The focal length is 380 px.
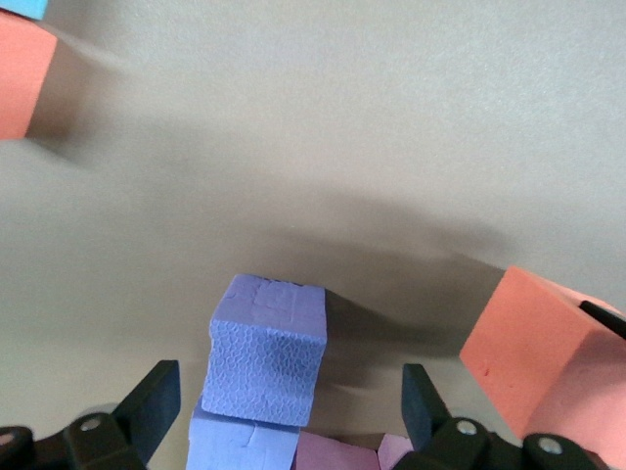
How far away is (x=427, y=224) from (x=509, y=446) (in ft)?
0.468

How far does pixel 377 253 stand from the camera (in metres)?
0.236

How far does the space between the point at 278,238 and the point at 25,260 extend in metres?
0.166

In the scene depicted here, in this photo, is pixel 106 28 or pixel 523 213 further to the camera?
pixel 523 213

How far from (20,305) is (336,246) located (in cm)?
21.9

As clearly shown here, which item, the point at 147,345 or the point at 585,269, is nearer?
the point at 585,269

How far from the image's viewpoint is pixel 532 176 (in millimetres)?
219

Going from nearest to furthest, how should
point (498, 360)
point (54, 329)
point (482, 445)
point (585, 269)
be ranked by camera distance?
point (482, 445)
point (498, 360)
point (585, 269)
point (54, 329)

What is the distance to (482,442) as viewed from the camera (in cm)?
9.9

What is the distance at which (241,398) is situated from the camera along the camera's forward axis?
199 mm

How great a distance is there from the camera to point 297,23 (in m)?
0.196

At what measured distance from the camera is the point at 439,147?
0.705 feet

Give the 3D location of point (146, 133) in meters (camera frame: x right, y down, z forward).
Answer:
(-0.097, -0.061, 0.216)

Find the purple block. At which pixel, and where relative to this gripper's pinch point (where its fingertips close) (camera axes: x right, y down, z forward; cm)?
(270, 348), offset (-1.2, -0.8, 2.4)

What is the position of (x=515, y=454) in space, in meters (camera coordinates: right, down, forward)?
(0.054, 0.058, 0.101)

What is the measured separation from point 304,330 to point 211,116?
128 mm

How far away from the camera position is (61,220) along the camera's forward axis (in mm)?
235

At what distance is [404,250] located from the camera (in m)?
0.235
